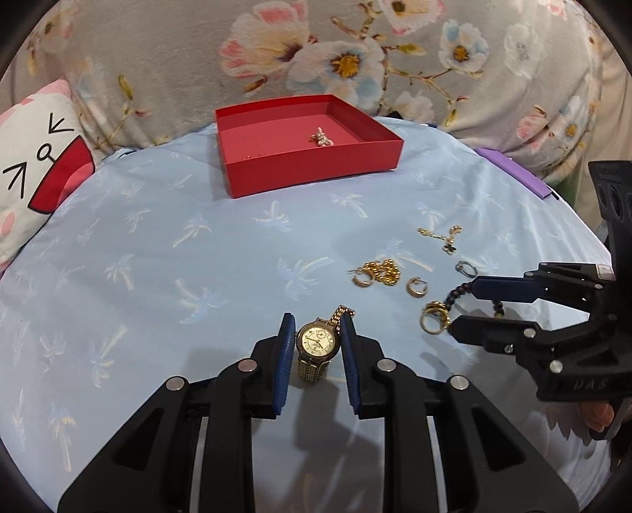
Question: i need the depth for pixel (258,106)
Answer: Approximately 39.6 centimeters.

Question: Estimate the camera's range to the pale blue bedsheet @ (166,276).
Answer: Approximately 17.7 centimeters.

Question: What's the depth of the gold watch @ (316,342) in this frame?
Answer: Approximately 11.3 centimeters.

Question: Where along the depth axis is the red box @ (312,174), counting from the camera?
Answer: Approximately 28.9 centimeters.

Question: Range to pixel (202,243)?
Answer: Approximately 21.0 centimeters.

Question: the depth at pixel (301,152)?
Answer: Approximately 25.9 centimeters.

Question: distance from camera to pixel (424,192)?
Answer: Approximately 31.0 centimeters.

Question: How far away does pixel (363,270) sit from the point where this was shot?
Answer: Approximately 19.4 centimeters.

